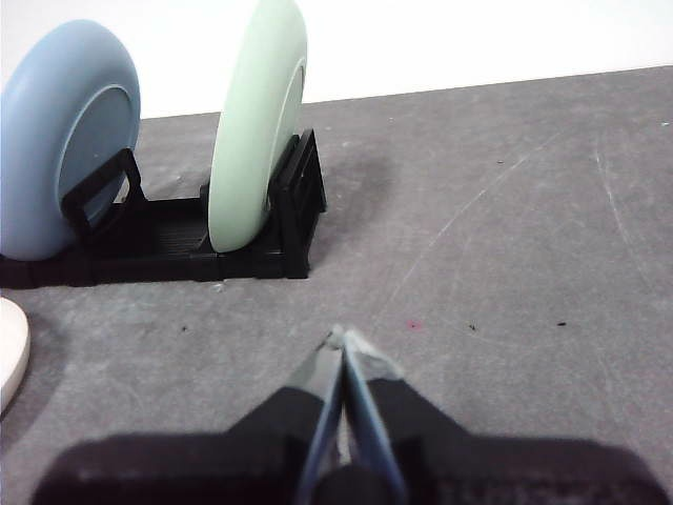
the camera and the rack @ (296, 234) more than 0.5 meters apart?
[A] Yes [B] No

[B] No

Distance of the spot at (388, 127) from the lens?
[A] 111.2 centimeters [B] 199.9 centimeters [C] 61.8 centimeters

[C] 61.8 centimeters

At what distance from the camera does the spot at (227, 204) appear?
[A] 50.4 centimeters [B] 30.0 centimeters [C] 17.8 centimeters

[B] 30.0 centimeters

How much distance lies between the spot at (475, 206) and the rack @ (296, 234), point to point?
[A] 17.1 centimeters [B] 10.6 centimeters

[A] 17.1 centimeters

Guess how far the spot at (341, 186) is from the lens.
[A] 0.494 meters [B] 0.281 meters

[A] 0.494 meters

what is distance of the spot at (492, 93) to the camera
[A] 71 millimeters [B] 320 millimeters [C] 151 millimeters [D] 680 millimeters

[D] 680 millimeters

